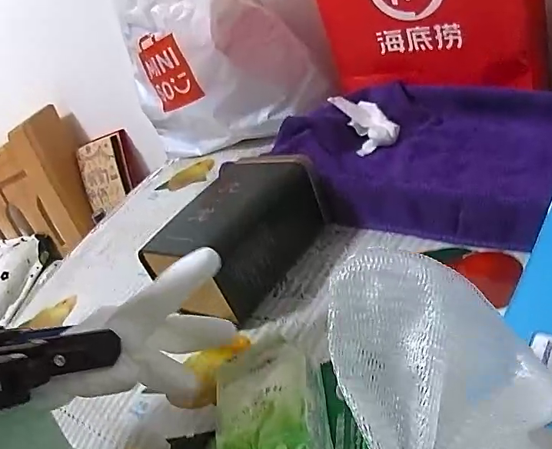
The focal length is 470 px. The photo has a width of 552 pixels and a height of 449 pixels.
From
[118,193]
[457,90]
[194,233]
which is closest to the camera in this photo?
[194,233]

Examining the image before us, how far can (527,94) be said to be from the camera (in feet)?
1.337

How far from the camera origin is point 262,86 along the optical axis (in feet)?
1.791

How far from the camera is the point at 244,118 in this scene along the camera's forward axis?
56.9 cm

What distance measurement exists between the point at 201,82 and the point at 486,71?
0.313 meters

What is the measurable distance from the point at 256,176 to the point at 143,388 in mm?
168

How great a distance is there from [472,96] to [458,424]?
1.377ft

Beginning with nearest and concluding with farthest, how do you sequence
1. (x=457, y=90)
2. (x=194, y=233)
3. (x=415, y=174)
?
(x=194, y=233) < (x=415, y=174) < (x=457, y=90)

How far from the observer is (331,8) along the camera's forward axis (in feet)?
1.667

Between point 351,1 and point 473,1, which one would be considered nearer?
point 473,1

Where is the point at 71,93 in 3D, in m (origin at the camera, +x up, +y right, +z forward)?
(0.319, -0.482, 0.996)

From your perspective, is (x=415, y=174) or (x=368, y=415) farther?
(x=415, y=174)

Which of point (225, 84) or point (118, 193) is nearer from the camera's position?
point (225, 84)

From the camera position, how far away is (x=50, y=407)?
20.3cm

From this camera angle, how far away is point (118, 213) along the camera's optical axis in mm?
601

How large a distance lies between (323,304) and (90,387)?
0.157 m

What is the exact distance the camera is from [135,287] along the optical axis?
1.392ft

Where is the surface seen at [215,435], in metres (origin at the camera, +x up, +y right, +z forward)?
(-0.098, -0.033, 0.212)

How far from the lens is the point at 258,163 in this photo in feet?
1.221

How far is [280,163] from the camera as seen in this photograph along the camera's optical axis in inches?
13.99

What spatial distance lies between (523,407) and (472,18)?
42.6cm

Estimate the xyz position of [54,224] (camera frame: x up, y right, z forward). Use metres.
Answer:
(0.035, -0.583, 1.145)

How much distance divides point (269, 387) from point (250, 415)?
0.054ft
